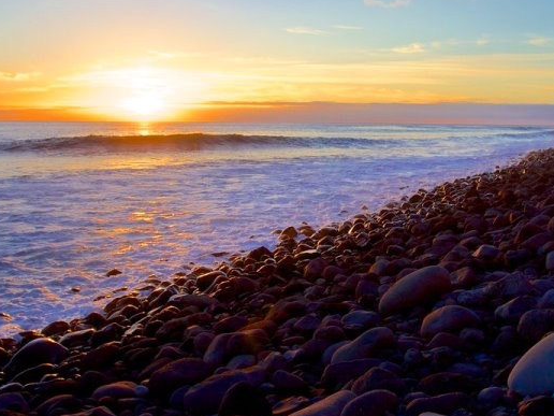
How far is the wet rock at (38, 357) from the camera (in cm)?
350.5
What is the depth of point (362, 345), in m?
2.822
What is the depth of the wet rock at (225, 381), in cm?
262.0
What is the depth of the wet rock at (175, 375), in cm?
287.1
